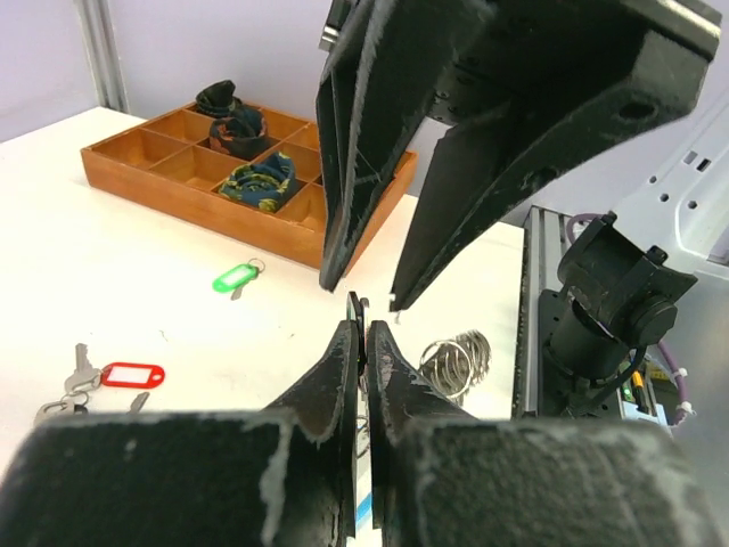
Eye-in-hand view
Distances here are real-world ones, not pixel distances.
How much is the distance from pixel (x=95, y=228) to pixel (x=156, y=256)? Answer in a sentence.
It's about 3.5 in.
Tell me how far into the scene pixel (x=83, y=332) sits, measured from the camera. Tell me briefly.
About 14.9 in from the camera.
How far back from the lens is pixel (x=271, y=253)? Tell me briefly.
About 19.6 in from the camera.
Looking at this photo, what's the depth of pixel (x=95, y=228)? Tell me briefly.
19.2 in from the camera.
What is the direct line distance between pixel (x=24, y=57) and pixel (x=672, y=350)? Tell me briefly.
~35.7 in
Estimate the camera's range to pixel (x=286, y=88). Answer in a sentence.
I'd estimate 26.7 in.
